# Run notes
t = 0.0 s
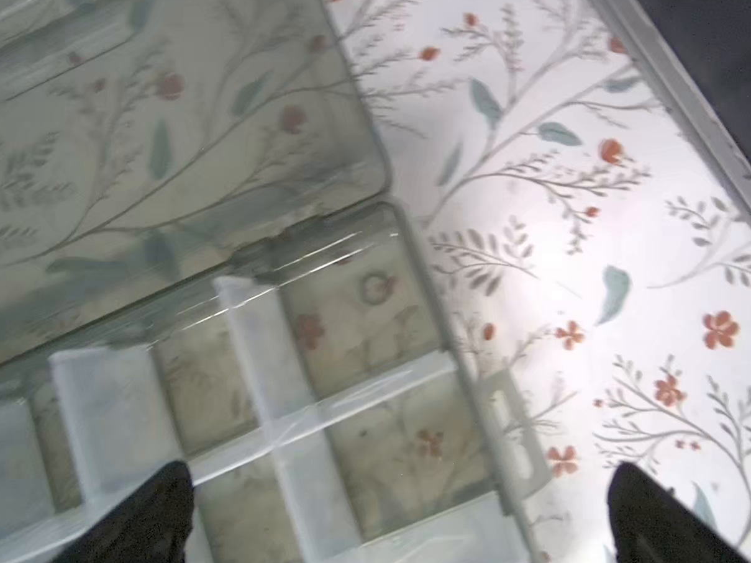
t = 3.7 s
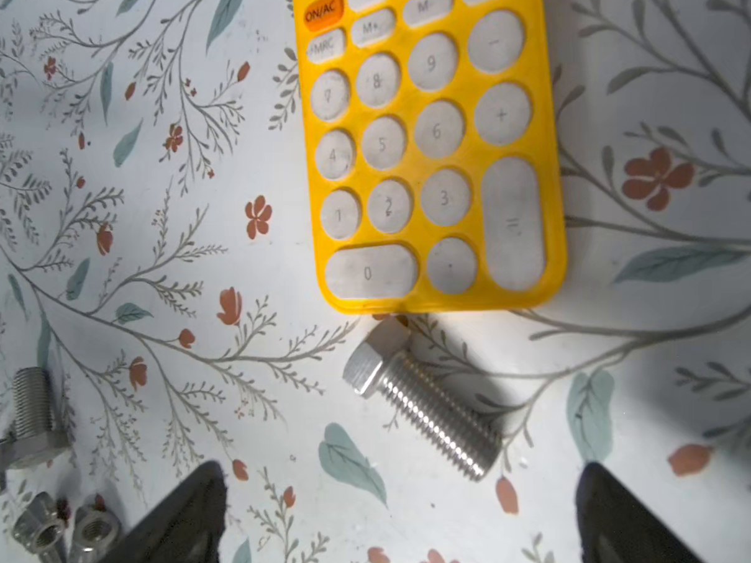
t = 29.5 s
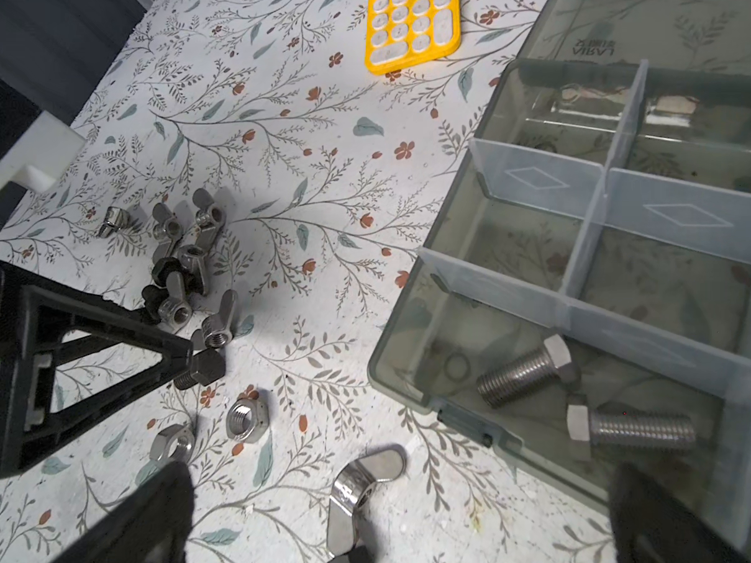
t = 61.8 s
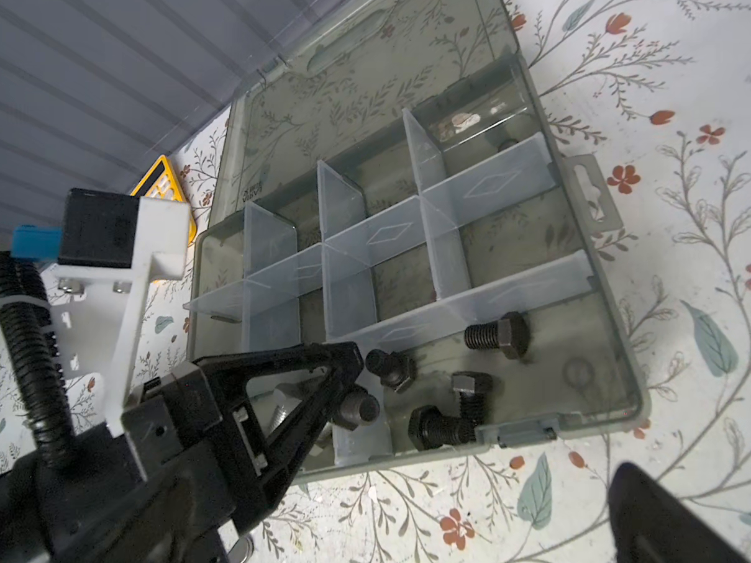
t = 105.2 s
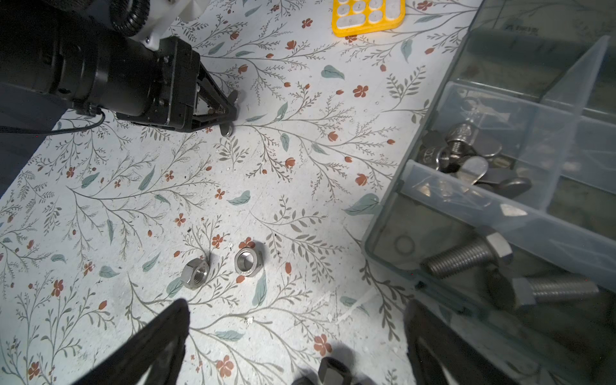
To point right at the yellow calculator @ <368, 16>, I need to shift 91mm right and 143mm up.
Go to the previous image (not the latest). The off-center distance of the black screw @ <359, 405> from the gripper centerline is 20mm left.
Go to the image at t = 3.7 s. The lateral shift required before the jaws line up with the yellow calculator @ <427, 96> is 10mm right.
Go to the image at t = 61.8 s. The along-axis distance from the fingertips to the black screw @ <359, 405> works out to 97mm.
